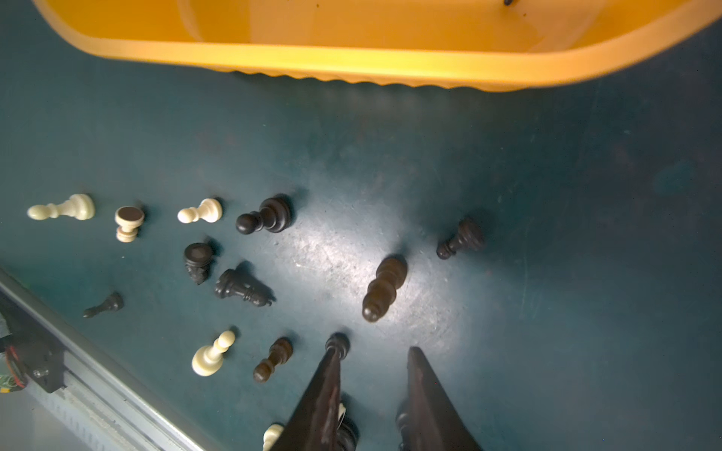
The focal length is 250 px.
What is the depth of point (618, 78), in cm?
10.7
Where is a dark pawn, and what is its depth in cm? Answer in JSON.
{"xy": [470, 237], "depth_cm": 12.7}
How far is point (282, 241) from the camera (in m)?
0.174
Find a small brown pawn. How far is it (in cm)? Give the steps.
Position in the image: (389, 279)
Opposite edges: (370, 283), (395, 296)
Size in pixels = √((395 − 370)² + (296 − 283)²) = 28 px
Physical size ≈ 1.4 cm
Depth = focal length × physical size / size in pixels = 250 × 1.4 / 28 = 12.5 cm
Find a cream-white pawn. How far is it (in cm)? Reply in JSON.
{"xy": [207, 362], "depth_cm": 19.7}
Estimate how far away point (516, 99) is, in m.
0.120
